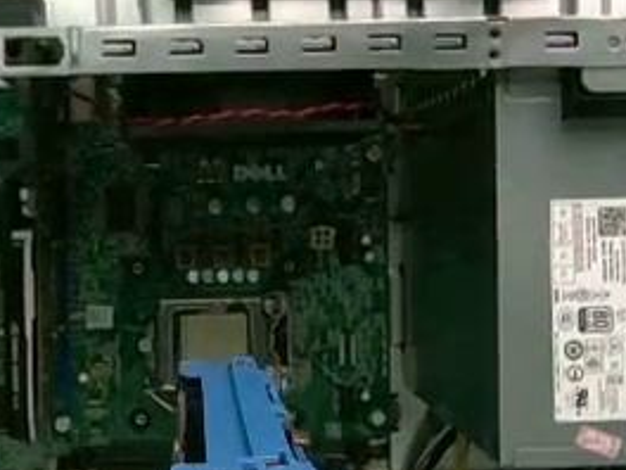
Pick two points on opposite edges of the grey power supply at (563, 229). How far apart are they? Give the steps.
Real size ≈ 13.3 cm
Edges: (561, 83), (568, 465)
Size in pixels = √((568 - 561)² + (465 - 83)²) = 382 px
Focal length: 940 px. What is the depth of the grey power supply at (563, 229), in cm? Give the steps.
Distance = focal length × real size / size in pixels = 940 × 13.3 / 382 = 32.7 cm
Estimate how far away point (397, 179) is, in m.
0.473
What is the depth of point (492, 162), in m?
0.332
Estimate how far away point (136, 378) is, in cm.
46.5
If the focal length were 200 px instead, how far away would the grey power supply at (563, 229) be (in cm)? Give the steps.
Distance = focal length × real size / size in pixels = 200 × 13.3 / 382 = 7.0 cm
